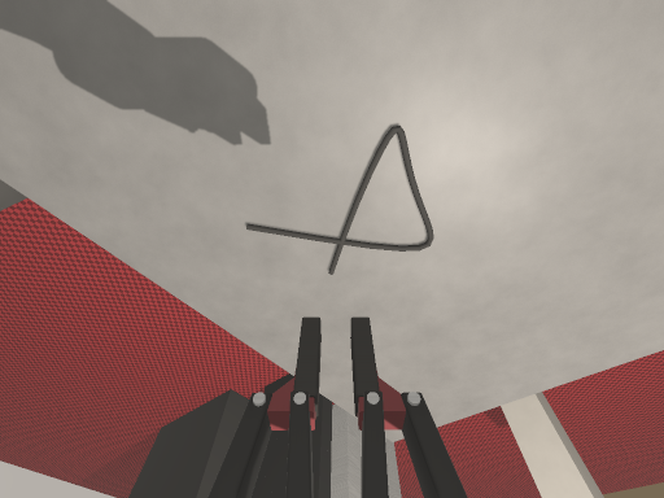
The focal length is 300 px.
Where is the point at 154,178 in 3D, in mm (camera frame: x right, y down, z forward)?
(-180, -72, 305)

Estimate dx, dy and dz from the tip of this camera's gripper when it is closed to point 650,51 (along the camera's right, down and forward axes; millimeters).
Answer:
(250, -196, 86)

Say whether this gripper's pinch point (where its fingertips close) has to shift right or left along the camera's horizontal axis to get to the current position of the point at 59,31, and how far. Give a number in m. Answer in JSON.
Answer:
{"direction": "left", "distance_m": 0.219}

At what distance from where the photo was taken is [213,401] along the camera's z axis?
217.2 centimetres

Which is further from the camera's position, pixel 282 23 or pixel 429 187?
pixel 429 187

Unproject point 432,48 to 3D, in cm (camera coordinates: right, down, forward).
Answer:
(8.0, -16.0, 23.9)

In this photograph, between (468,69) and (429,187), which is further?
(429,187)

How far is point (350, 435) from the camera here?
198.4 cm

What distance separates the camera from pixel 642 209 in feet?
1.025

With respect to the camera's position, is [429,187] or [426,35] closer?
[426,35]

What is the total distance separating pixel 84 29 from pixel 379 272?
0.349 m

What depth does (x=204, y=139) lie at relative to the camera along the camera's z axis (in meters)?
0.282

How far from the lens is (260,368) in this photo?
198.8cm

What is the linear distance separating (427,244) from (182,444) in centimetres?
247.2

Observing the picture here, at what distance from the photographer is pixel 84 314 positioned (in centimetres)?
173.4

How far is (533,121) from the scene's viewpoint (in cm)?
26.8

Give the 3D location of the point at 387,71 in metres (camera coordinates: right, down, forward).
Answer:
(0.046, -0.147, 0.249)

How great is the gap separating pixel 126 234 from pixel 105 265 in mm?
1503

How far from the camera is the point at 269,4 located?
22.6 centimetres

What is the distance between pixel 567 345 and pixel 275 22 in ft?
1.755

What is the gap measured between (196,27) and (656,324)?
2.082ft

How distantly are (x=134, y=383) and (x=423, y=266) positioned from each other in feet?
8.157

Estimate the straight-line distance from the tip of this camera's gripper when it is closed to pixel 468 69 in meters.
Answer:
0.238

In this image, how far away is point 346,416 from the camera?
80.93 inches
